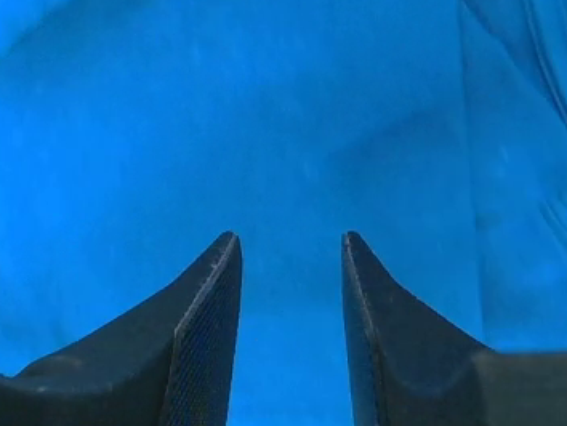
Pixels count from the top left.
(1) How far must the end effector move forward until its tips are level with the blue cloth near 277,66?
Solution: 53 millimeters
(2) The blue cloth near 277,66 sideways from the fingers: how far?
Solution: left 3 millimeters
